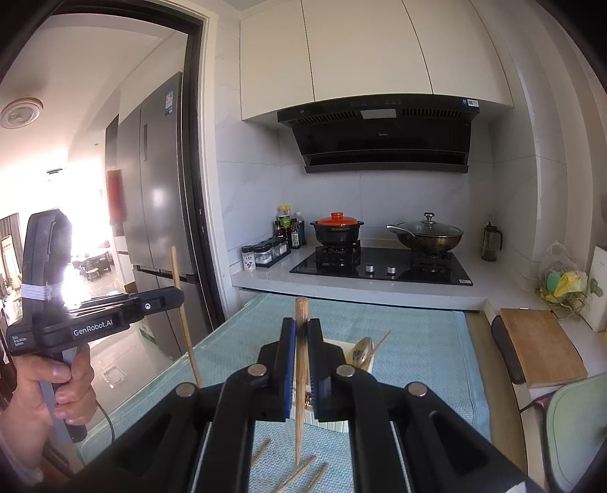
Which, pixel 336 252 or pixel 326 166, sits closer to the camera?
pixel 336 252

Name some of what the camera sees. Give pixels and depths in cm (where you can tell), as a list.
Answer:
- pale utensil holder (345, 347)
- black hob (383, 266)
- wooden cutting board (538, 345)
- glass-lidded wok (426, 234)
- red-lidded pot (337, 229): 99.8 cm

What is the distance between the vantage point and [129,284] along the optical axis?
5.657 ft

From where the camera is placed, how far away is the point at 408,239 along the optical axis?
860 mm

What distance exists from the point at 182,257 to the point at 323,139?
0.91 metres

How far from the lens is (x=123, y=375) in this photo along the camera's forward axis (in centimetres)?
138.4

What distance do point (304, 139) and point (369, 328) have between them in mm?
940

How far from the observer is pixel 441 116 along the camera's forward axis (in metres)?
0.72

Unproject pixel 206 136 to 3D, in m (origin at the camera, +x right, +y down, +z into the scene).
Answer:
(-0.372, -0.506, 0.783)

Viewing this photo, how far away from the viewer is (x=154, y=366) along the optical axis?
5.001 ft

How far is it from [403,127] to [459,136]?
10.95 inches

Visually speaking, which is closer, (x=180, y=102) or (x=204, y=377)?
(x=204, y=377)

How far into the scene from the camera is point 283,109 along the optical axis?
2.863 ft

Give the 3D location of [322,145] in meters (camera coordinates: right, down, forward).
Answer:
(0.116, -0.590, 1.073)

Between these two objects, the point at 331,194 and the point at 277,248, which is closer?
the point at 277,248

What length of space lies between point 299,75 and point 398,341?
3.608ft

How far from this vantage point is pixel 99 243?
362.7cm

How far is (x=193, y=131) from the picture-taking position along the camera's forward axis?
77.2 centimetres
